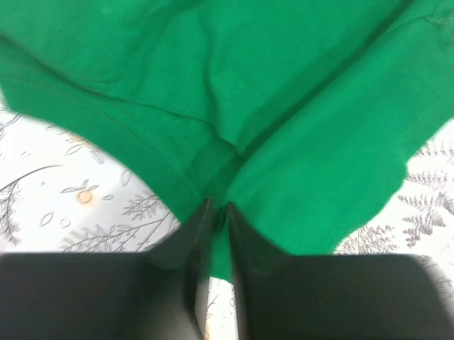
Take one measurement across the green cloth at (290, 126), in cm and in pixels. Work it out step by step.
Actual size: about 25.3 cm
Edge pixels: (62, 126), (440, 126)
Apparent size = 440 - 62 = 378 px
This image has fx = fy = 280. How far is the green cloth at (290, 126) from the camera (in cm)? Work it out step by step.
Distance = focal length * actual size / apparent size = 280 * 25.3 / 378 = 18.7 cm
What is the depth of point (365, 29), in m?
0.17
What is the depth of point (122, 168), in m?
0.18
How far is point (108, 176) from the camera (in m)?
0.18
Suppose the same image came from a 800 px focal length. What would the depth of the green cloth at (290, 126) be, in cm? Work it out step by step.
Distance = focal length * actual size / apparent size = 800 * 25.3 / 378 = 53.5 cm
